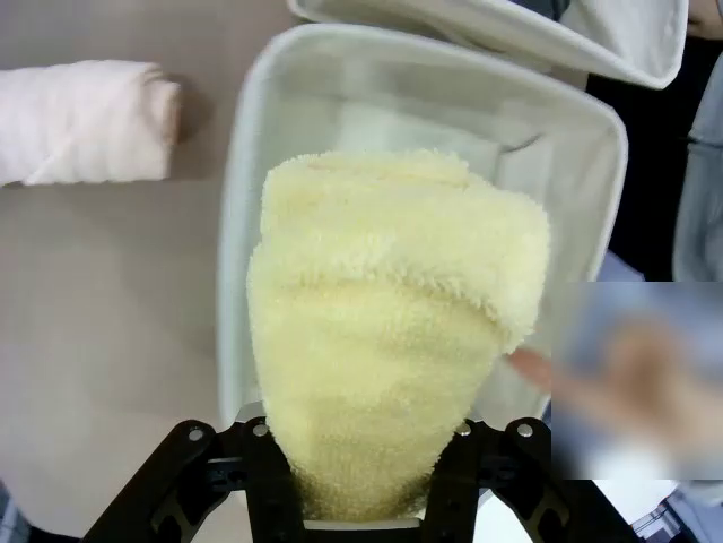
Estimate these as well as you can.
- the surface at (650, 54) depth (from camera): 18.6 cm
- depth to the surface at (314, 458): 9.4 cm
- depth of the surface at (451, 342): 8.5 cm
- d(the surface at (314, 458), the surface at (477, 191)): 7.4 cm
- depth of the surface at (34, 103): 15.5 cm
- spatial distance the surface at (650, 54) to the surface at (34, 103): 36.5 cm
